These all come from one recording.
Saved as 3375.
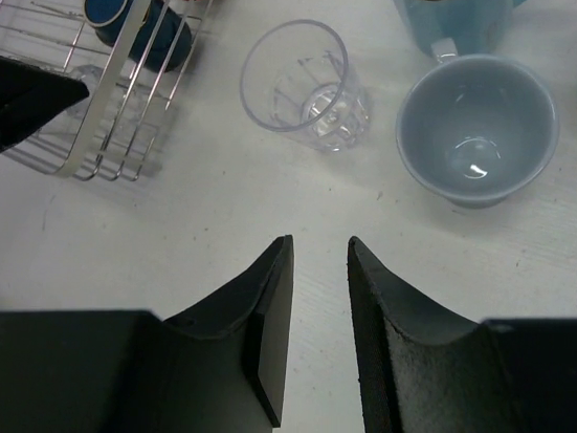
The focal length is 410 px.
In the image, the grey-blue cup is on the right.
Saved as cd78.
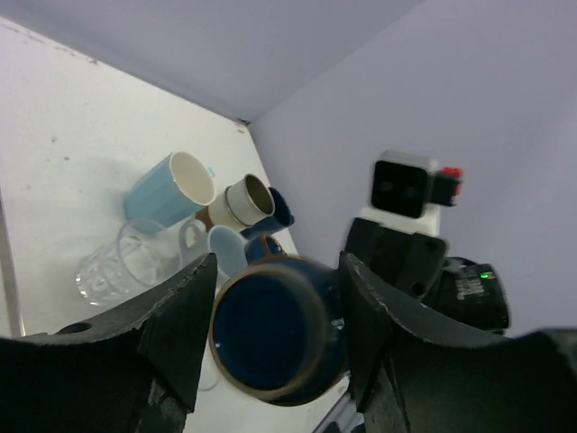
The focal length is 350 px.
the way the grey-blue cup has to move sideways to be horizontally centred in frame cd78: right.
